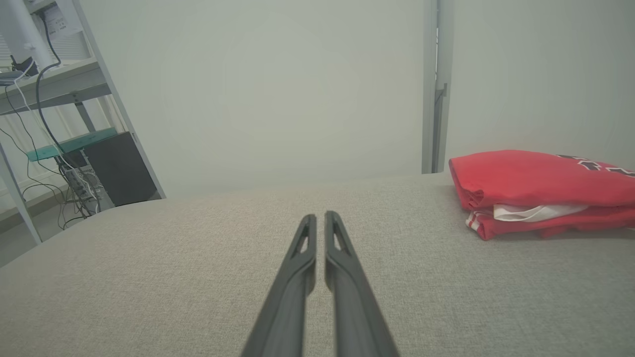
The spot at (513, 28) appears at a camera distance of 57 centimetres.
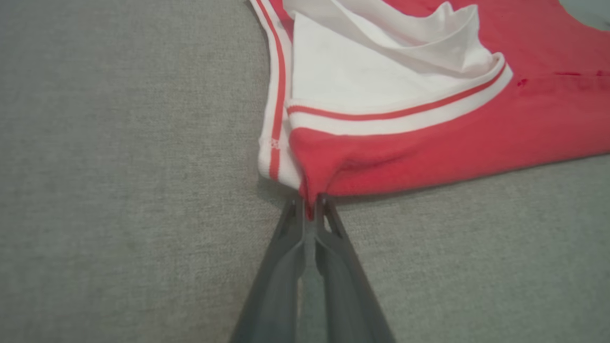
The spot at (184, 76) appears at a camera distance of 14 centimetres.
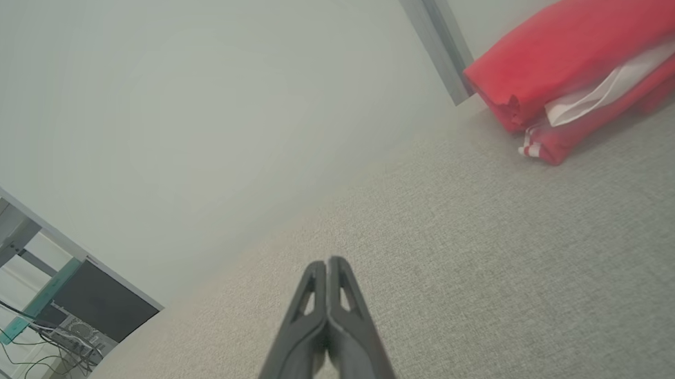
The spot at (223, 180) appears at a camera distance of 80 centimetres.
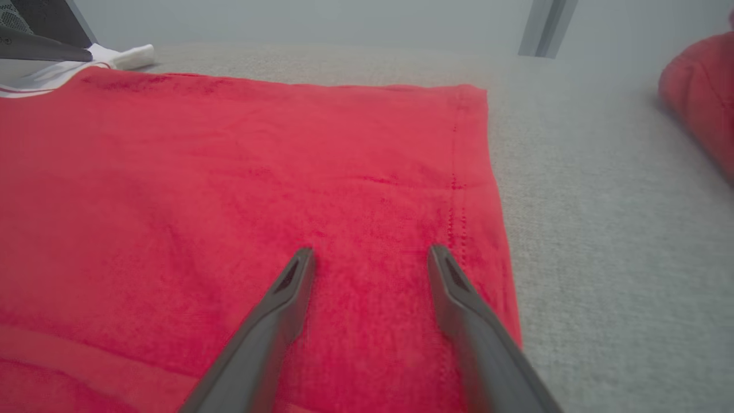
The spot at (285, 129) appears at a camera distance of 16 centimetres.
